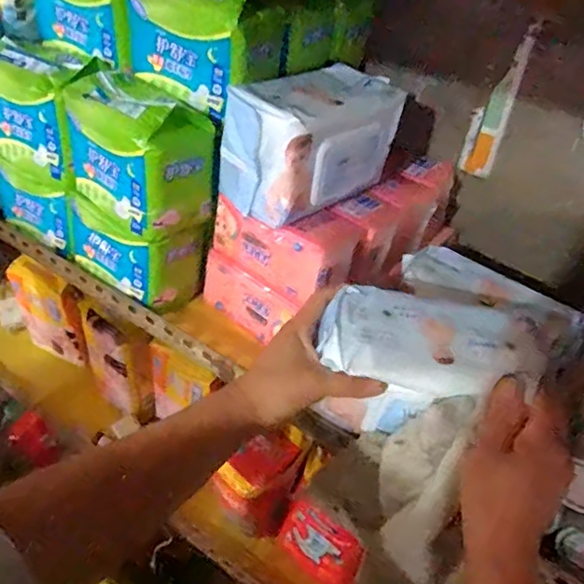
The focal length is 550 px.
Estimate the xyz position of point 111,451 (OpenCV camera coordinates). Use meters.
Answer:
(-0.118, 0.105, 0.357)

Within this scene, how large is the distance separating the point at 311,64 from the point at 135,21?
0.555 feet

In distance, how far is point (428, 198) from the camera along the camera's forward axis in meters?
0.556

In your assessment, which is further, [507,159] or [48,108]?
[507,159]

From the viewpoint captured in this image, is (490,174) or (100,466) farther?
(490,174)

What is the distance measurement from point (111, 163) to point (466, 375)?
13.73 inches

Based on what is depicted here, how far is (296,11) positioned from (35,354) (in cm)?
83.2

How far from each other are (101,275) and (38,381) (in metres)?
0.599

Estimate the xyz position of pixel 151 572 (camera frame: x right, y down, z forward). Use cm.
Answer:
(-22.4, 44.8, 87.2)

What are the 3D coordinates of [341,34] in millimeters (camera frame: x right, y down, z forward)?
(51, -262, 557)

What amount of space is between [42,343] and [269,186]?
2.482 ft

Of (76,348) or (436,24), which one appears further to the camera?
(76,348)

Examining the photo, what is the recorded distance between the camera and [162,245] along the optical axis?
0.508 metres

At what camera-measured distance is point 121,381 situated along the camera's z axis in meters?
0.846

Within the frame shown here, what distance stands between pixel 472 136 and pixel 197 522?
0.653 m

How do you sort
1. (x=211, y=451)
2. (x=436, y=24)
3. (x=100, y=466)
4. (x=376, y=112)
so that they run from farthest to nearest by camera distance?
(x=436, y=24) → (x=376, y=112) → (x=211, y=451) → (x=100, y=466)

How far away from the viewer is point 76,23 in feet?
1.804

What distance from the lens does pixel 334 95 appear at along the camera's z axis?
0.489 metres

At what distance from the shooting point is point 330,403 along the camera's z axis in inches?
16.93

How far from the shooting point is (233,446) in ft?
1.304

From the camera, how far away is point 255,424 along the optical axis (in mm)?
393

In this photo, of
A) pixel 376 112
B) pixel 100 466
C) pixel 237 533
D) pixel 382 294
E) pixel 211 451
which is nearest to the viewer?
pixel 100 466

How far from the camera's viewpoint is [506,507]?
322 mm
